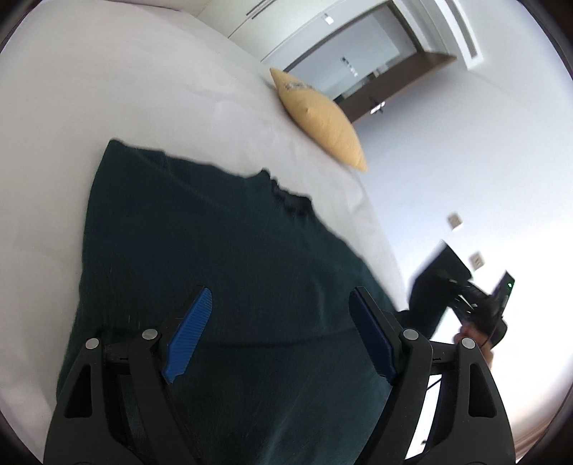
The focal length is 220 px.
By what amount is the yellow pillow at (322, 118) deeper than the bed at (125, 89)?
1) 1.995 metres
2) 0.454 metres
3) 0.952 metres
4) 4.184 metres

2) 0.454 metres

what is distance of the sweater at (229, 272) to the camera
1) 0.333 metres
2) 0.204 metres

2) 0.204 metres

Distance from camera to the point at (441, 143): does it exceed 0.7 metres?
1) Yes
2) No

1) Yes

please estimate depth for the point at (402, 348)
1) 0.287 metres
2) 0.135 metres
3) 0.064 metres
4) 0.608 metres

3) 0.064 metres

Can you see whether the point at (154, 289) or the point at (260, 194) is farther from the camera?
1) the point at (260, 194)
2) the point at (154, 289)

1) the point at (260, 194)

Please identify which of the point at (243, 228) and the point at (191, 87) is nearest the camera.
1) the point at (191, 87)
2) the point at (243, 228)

2) the point at (243, 228)

